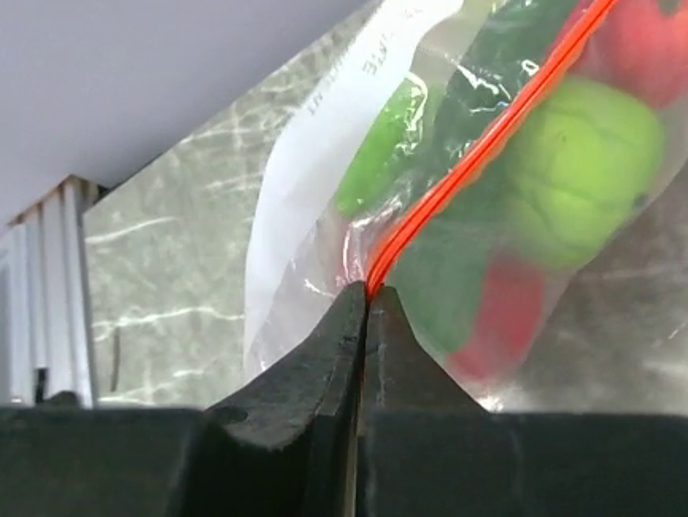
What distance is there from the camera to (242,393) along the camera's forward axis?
8.6 cm

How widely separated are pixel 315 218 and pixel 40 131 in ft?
1.469

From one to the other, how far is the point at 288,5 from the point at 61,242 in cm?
29.1

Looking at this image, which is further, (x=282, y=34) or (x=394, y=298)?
(x=282, y=34)

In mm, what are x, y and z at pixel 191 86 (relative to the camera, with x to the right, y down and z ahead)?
(-127, -143, 523)

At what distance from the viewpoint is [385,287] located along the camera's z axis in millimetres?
139

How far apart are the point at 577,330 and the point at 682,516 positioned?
300 millimetres

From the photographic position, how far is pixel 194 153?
0.510 m

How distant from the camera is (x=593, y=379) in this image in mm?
300

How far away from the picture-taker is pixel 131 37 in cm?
47.1

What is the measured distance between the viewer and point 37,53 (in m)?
0.466

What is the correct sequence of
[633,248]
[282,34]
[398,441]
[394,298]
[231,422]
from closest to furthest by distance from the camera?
1. [398,441]
2. [231,422]
3. [394,298]
4. [633,248]
5. [282,34]

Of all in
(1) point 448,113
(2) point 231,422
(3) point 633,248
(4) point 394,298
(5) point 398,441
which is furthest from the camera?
(3) point 633,248

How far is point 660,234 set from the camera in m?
0.299

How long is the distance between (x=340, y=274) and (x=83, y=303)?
42.7 centimetres

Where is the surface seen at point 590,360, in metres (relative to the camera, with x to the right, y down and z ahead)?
(0.122, 0.050, 0.303)

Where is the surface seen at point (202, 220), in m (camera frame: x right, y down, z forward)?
(-0.107, -0.029, 0.483)

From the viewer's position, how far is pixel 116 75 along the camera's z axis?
0.500 metres

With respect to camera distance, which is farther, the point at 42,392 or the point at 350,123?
the point at 42,392

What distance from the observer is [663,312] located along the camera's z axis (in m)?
0.290

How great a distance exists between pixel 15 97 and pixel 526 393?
17.18 inches

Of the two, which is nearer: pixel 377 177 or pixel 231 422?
pixel 231 422
